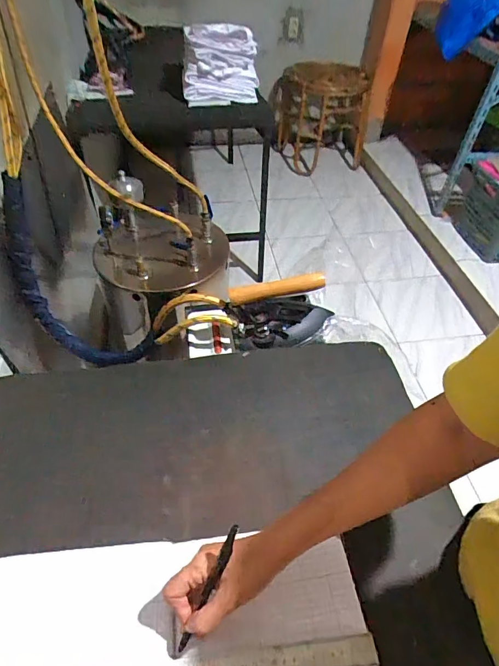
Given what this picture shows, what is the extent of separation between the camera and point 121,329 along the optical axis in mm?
1356

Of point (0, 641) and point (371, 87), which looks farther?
point (371, 87)

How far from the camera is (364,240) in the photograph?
2067 mm

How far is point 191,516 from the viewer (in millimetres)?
538

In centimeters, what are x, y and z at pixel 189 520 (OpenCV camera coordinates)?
(-7.6, 23.8, 53.5)

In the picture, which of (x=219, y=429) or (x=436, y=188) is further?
(x=436, y=188)

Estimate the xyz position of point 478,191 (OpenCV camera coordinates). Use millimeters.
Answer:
(1020, -627, 1873)

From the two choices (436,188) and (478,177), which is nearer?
(478,177)

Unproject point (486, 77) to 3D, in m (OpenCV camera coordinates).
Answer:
(1.132, -1.218, 2.007)

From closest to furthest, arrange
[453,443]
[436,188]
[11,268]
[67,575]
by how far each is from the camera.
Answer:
1. [453,443]
2. [67,575]
3. [11,268]
4. [436,188]

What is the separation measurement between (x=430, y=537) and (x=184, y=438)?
34.2 centimetres

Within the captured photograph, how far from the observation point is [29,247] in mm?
1127

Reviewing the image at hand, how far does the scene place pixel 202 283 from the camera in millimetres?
1098

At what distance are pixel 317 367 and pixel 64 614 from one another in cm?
45.9

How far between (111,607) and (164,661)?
0.075 metres

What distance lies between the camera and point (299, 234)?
226.6 cm

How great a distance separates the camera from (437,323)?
181.1 cm

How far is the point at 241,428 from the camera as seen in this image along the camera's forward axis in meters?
0.614

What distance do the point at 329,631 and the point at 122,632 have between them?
0.213 m

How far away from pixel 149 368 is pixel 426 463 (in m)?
0.422

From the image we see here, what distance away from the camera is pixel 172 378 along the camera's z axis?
0.650 metres

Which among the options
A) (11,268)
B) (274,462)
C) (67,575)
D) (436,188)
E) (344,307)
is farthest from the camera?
(436,188)

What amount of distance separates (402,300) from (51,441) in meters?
1.658
